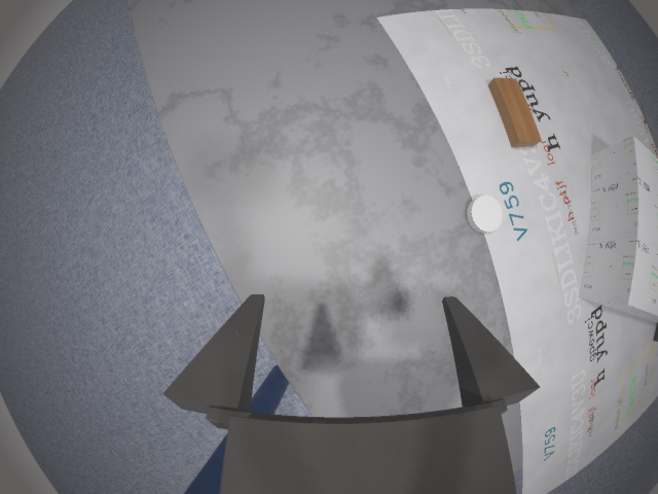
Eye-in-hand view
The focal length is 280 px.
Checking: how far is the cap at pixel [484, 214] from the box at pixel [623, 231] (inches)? 6.6
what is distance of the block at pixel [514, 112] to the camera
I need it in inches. 8.7
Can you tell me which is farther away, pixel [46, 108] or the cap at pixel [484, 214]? pixel [46, 108]
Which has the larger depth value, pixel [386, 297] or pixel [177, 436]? pixel [177, 436]
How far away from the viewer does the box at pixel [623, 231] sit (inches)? 6.8
